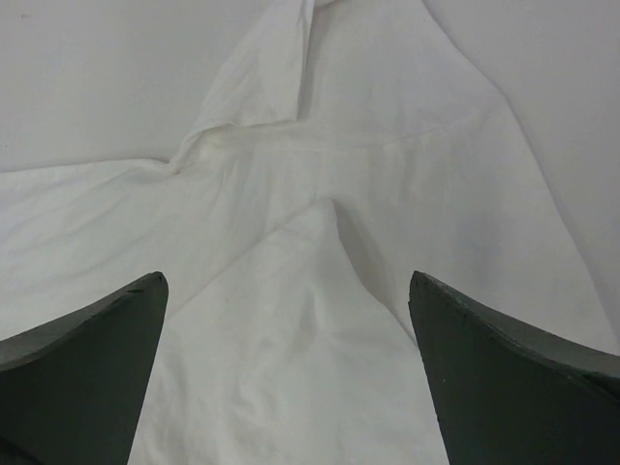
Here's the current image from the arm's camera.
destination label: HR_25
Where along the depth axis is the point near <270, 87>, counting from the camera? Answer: 26.6 centimetres.
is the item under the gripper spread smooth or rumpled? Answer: rumpled, with some folds
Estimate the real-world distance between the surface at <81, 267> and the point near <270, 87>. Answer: 18.3 centimetres.
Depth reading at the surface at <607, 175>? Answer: 20.9 centimetres.
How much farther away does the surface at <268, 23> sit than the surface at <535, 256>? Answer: 6.0 centimetres.
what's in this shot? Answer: A pale piece of fabric with folds lies on a light surface, with two dark gripper fingers at the lower left and right.
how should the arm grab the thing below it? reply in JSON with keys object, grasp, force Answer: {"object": "pale fabric", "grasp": "pinch the raised fold between the fingers", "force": "gentle"}
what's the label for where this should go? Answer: It should go to HR_25.
